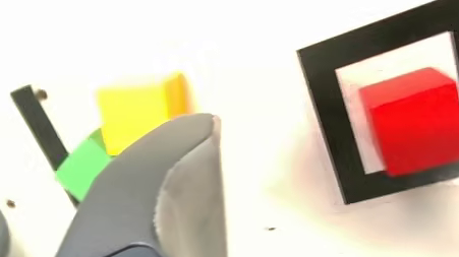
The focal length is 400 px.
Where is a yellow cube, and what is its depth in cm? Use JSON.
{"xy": [136, 109], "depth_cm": 21.6}
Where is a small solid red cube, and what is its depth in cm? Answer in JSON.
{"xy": [415, 116], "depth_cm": 19.3}
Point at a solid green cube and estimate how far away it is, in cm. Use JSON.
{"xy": [80, 169], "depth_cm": 24.0}
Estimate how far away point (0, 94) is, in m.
0.275
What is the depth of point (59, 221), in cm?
31.0
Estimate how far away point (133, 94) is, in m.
0.213
